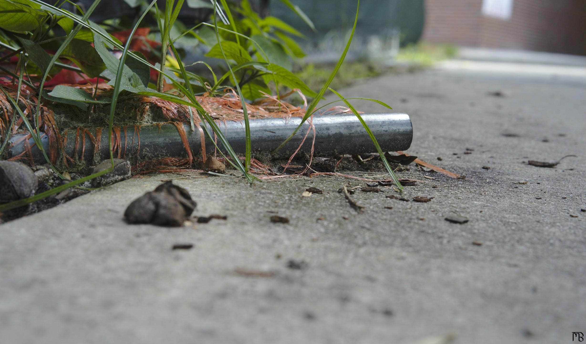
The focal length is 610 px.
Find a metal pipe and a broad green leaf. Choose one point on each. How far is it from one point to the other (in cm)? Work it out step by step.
Metal pipe: at (261, 138), depth ≈ 50.2 cm
Broad green leaf: at (75, 94), depth ≈ 45.0 cm
Gap in the image plane ≈ 13.7 cm
Depth gap = 50.2 - 45.0 = 5.2 cm
Total distance = √(gap in the image plane² + depth gap²) = √(13.7² + 5.2²) = 14.7 cm
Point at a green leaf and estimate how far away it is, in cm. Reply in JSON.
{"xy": [371, 138], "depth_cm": 44.1}
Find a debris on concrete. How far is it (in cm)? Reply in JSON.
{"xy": [162, 206], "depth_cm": 37.5}
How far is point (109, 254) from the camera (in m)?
0.341
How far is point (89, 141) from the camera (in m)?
0.465
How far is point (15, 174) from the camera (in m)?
0.400
